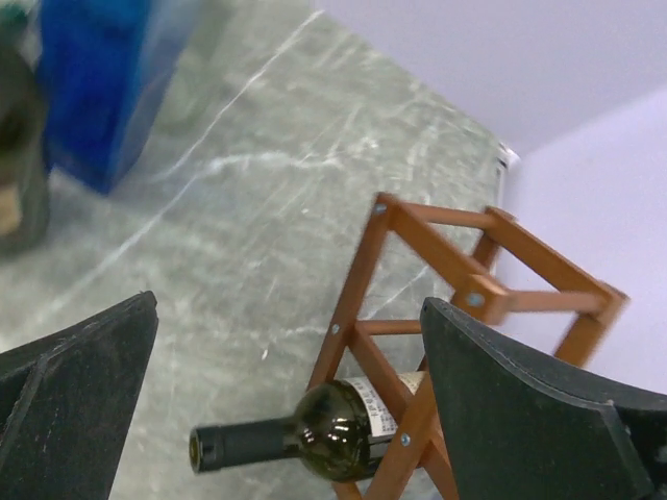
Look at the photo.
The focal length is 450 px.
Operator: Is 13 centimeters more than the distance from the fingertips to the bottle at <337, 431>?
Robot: no
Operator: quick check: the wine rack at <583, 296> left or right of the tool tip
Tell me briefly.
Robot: The answer is right.
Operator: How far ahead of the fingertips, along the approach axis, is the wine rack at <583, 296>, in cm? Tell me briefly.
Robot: 7.8 centimeters more.
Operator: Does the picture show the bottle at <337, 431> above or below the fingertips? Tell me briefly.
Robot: In the picture, the bottle at <337, 431> is below the fingertips.
